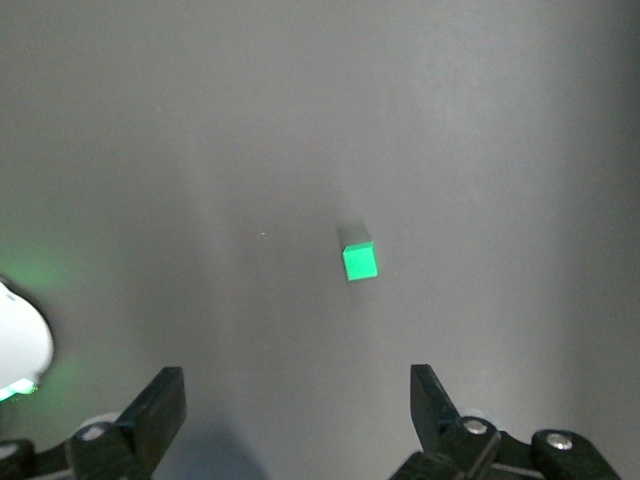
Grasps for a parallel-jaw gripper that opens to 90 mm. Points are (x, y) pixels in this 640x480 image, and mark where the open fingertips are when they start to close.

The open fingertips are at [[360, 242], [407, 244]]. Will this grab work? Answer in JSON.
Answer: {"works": false, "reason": "finger_hits_object"}

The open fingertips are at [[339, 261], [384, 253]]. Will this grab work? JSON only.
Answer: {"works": true}

